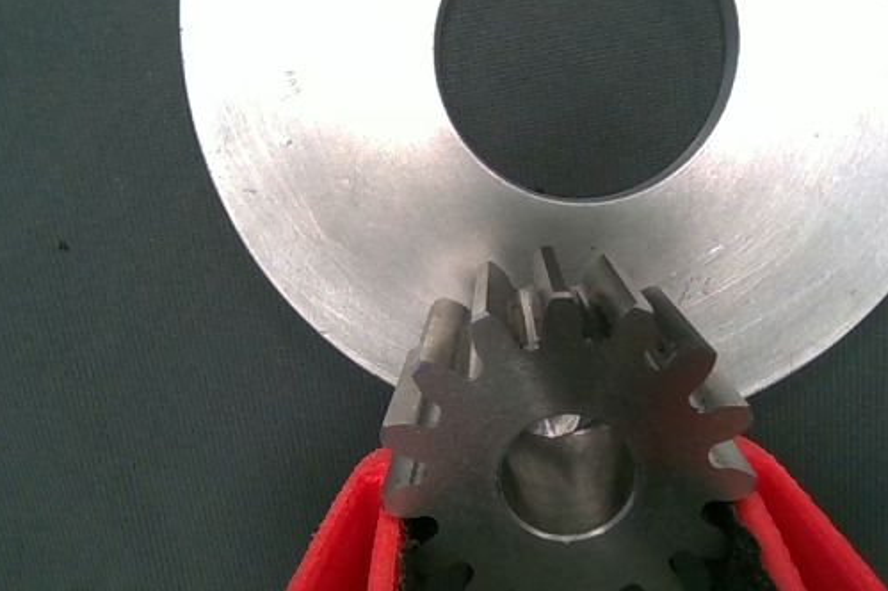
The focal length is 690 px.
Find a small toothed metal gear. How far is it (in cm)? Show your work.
Location: (565, 410)
Opposite edges: (425, 554), (700, 339)
Apparent size = √((700 − 425)² + (554 − 339)²) = 349 px
Physical size ≈ 3.8 cm
Distance = focal length × physical size ÷ apparent size = 690 × 3.8 ÷ 349 = 7.5 cm
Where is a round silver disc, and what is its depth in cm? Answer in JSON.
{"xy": [821, 175], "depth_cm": 12.3}
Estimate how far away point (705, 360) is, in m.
0.071
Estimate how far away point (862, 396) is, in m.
0.137
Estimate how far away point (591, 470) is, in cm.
8.3
